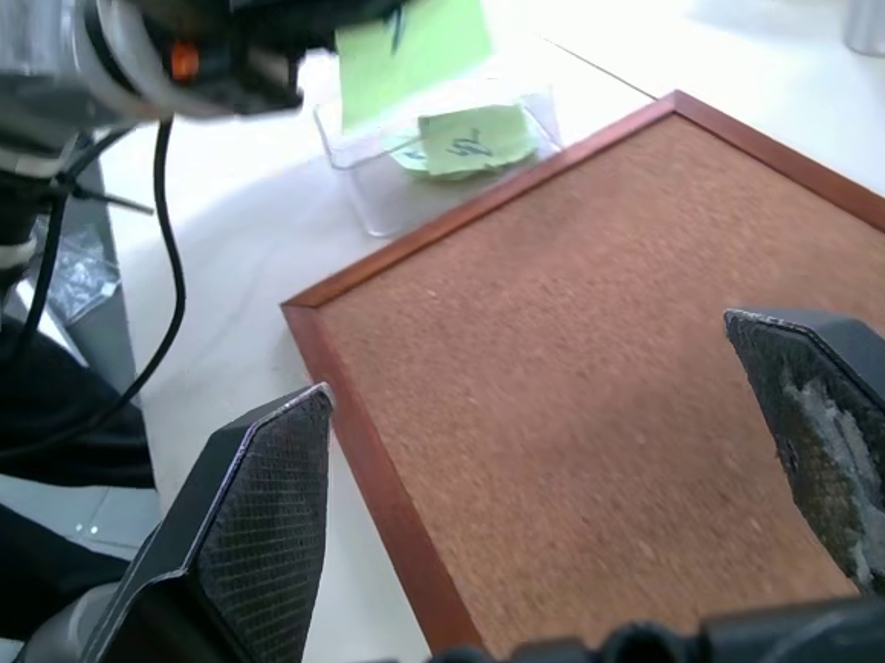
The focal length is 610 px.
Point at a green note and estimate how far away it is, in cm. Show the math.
Location: (433, 42)
Edge pixels: (341, 82), (483, 13)
Size in the image = √((483 − 341)² + (82 − 13)²) = 158 px
True size ≈ 4.6 cm
Distance from the camera = focal length × true size ÷ size in the image = 610 × 4.6 ÷ 158 = 17.8 cm
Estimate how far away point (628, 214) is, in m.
0.341
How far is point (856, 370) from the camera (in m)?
0.069
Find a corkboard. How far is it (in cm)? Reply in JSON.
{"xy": [551, 428], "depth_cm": 26.8}
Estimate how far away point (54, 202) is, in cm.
27.7
